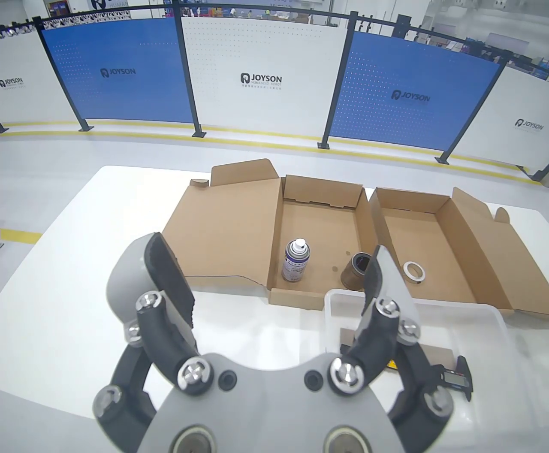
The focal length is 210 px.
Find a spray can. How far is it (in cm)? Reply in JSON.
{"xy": [296, 257], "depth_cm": 35.5}
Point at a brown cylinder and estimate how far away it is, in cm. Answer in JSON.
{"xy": [353, 273], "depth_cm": 38.5}
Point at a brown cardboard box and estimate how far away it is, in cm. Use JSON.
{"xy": [229, 230], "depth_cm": 44.9}
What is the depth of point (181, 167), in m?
2.003
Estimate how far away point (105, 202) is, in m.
0.538
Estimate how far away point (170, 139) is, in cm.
232.9
